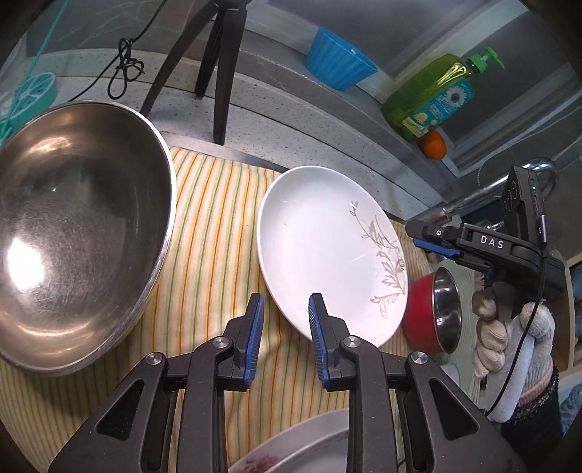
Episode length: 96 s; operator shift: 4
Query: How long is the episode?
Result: 96 seconds
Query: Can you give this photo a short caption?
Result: Grippers reaching towards a floral plate
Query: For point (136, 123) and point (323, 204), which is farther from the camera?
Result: point (323, 204)
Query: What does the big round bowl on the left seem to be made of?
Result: It seems to be made of shiny metal, probably stainless steel.
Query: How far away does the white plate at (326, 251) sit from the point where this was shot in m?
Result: 0.218
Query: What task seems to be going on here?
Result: Someone seems to be using hand-held grippers to handle dishes on a counter.
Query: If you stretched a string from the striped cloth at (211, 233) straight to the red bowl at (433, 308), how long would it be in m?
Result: 0.228
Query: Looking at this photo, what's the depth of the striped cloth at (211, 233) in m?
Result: 0.164
